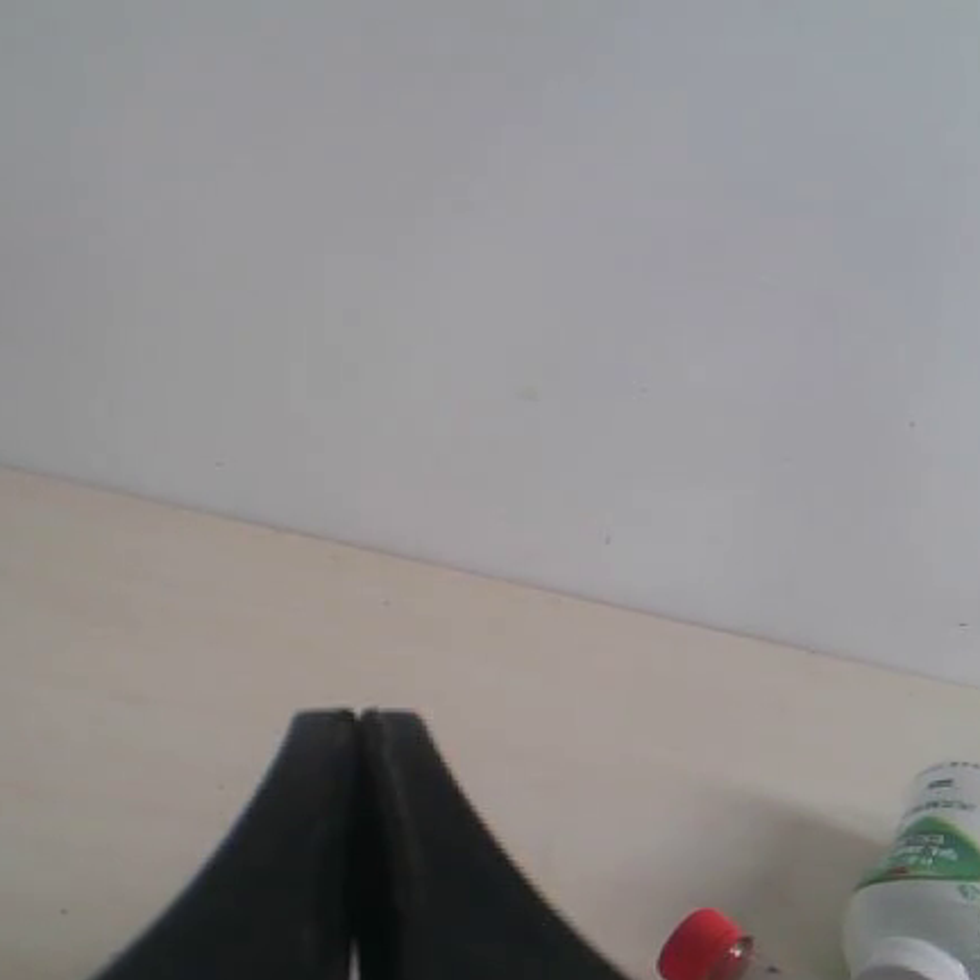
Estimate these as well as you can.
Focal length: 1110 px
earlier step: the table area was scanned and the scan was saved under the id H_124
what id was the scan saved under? H_124
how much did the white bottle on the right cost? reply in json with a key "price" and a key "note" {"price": null, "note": "can't tell the price from a photo"}
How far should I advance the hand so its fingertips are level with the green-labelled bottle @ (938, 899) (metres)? It's 0.240 m.
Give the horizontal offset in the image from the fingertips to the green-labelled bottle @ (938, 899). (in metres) Roughly 0.215 m right.
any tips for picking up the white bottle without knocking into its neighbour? approach from above, grip its body gently
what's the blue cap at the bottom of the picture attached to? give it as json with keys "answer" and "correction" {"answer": "what looks like a clear bottle, mostly out of view", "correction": "the cap is red, not blue"}
